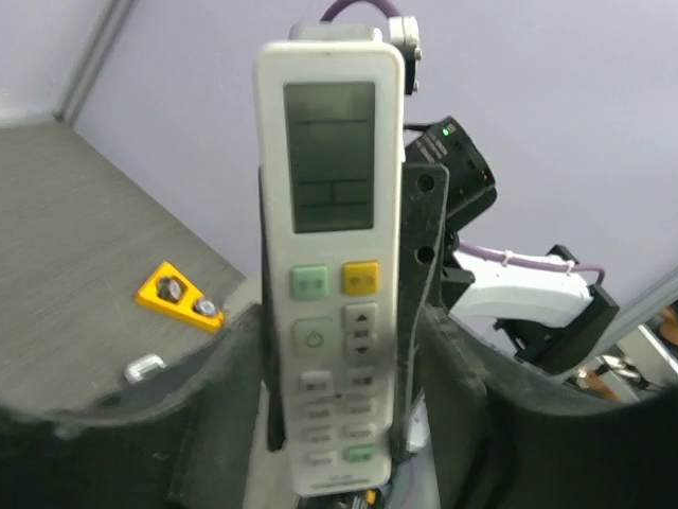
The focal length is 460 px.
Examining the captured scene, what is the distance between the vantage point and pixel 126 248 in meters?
0.740

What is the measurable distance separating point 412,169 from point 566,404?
150 millimetres

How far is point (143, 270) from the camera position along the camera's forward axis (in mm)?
727

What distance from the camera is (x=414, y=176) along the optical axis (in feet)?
0.655

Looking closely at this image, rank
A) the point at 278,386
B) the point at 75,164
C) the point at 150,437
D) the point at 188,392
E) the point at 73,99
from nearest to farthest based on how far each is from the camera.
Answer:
the point at 150,437, the point at 188,392, the point at 278,386, the point at 75,164, the point at 73,99

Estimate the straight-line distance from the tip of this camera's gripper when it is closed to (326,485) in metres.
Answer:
0.060

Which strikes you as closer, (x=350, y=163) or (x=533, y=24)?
(x=350, y=163)

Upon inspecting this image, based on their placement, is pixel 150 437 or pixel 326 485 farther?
pixel 326 485

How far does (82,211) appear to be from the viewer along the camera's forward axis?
0.735 metres

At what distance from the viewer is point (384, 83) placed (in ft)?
0.345

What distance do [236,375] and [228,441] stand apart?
0.043ft

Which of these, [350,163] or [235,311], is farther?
[235,311]

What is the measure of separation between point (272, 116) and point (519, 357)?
0.477 metres

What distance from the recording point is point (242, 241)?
2.965 feet

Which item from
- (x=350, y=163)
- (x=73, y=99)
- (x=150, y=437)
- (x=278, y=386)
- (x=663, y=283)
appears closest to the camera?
(x=150, y=437)

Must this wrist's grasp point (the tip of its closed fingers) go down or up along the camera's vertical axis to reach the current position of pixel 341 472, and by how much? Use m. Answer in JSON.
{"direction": "down", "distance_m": 0.055}

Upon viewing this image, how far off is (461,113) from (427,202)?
23.69 inches

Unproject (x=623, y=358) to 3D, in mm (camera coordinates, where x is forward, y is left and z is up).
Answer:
(937, -603, -221)

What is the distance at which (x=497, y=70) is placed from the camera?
0.707 metres

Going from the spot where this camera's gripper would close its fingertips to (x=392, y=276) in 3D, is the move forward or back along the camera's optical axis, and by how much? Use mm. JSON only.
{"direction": "back", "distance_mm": 22}

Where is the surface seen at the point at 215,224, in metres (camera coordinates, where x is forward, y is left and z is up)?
(0.902, 0.239, 0.059)

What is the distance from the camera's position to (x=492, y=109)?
0.728 m

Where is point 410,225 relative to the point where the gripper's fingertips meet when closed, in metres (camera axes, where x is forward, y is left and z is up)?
(0.048, -0.028, 0.031)

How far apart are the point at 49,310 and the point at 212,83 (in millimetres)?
465

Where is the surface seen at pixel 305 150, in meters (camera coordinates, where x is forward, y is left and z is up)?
(0.109, 0.008, 0.025)

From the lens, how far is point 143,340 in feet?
2.080

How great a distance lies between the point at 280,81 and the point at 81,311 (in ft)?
1.995
